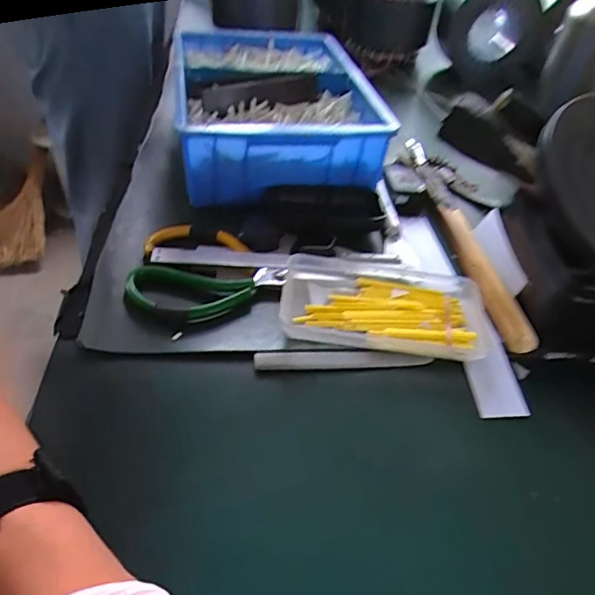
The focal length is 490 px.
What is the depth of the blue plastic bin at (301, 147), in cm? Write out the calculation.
Edges: (175, 123), (400, 125)
Physical size ~ 25.8 cm
Apparent size = sqrt((400 - 175)**2 + (125 - 123)**2) = 225 px
Depth = focal length * physical size / apparent size = 490 * 25.8 / 225 = 56.2 cm
